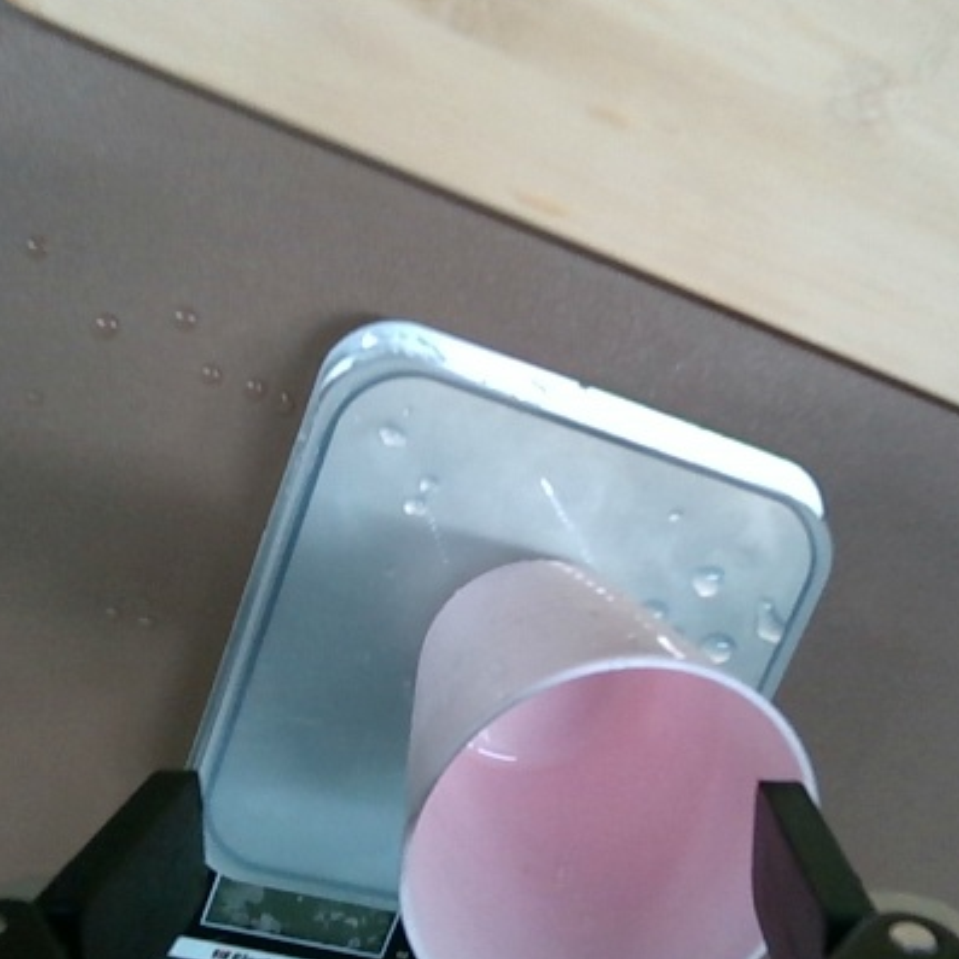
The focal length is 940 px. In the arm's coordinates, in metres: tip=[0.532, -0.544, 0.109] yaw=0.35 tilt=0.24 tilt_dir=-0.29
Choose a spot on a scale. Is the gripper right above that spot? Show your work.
Scale: pixel (339, 612)
Spot straight below the gripper: (427, 601)
Offset right in the image ≈ -0.024 m
Offset up in the image ≈ 0.014 m
Image right, in the arm's axes = (cos(yaw), sin(yaw)) = (cos(0.35), sin(0.35)) = (0.939, 0.343)
Image up, in the arm's axes = (-sin(yaw), cos(yaw)) = (-0.343, 0.939)
Move = offset right × image right + offset up × image up = -0.024 × (0.939, 0.343) + 0.014 × (-0.343, 0.939) = (-0.027, 0.005) m
Goal = tip + move = (0.532, -0.544) + (-0.027, 0.005) = (0.505, -0.539) m
Distance to move = √((-0.027)² + 0.005²) = 0.027 m
Lined up (within 0.02 m)? 0.027 ≥ 0.02, so no
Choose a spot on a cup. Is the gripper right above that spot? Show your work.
Cup: pixel (593, 853)
Spot straight below the gripper: (427, 601)
Offset right in the image ≈ 0.028 m
Offset up in the image ≈ -0.029 m
Image right, in the arm's axes = (cos(yaw), sin(yaw)) = (cos(0.35), sin(0.35)) = (0.939, 0.343)
Image up, in the arm's axes = (-sin(yaw), cos(yaw)) = (-0.343, 0.939)
Move = offset right × image right + offset up × image up = 0.028 × (0.939, 0.343) + (-0.029) × (-0.343, 0.939) = (0.036, -0.018) m
Goal = tip + move = (0.532, -0.544) + (0.036, -0.018) = (0.568, -0.562) m
Distance to move = √(0.036² + (-0.018)²) = 0.040 m
Lined up (within 0.02 m)? 0.040 ≥ 0.02, so no
